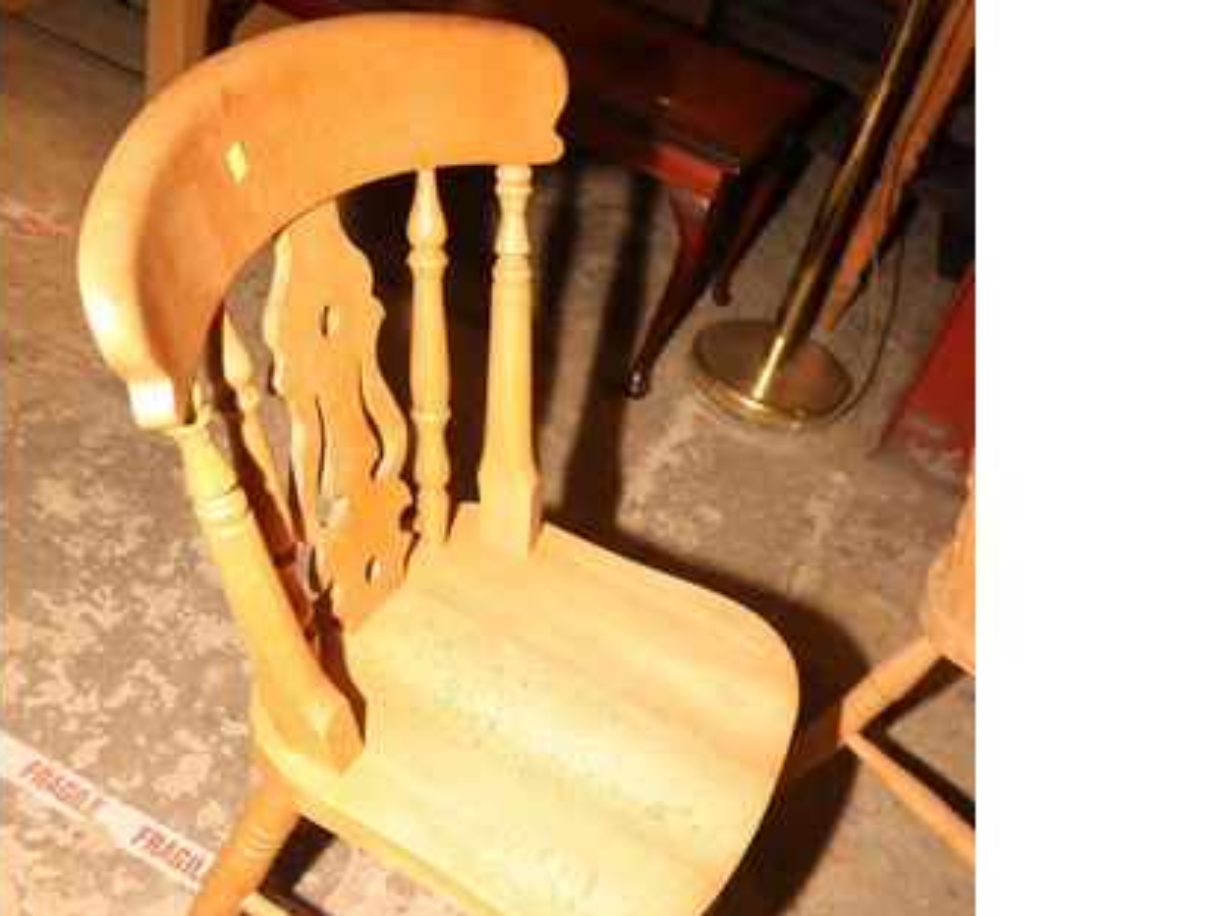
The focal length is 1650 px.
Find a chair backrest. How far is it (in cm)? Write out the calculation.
Pixel: (322, 316)
Endpoints: (293, 740), (340, 22)
Apparent size = sqrt((340 - 293)^2 + (740 - 22)^2) = 720 px
Actual size: about 45.0 cm
Depth = focal length * actual size / apparent size = 1650 * 45.0 / 720 = 103.1 cm
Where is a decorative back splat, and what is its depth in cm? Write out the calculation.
Pixel: (340, 416)
Endpoints: (313, 210), (366, 617)
Apparent size = sqrt((366 - 313)^2 + (617 - 210)^2) = 410 px
Actual size: about 27.7 cm
Depth = focal length * actual size / apparent size = 1650 * 27.7 / 410 = 111.5 cm
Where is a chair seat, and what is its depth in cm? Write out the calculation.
Pixel: (555, 743)
Endpoints: (254, 708), (773, 784)
Apparent size = sqrt((773 - 254)^2 + (784 - 708)^2) = 525 px
Actual size: about 37.1 cm
Depth = focal length * actual size / apparent size = 1650 * 37.1 / 525 = 116.6 cm
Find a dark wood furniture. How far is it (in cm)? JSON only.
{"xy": [602, 48], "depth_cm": 211.0}
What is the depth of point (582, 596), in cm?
127.5
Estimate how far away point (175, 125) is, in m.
0.893
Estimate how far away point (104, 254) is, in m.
0.853
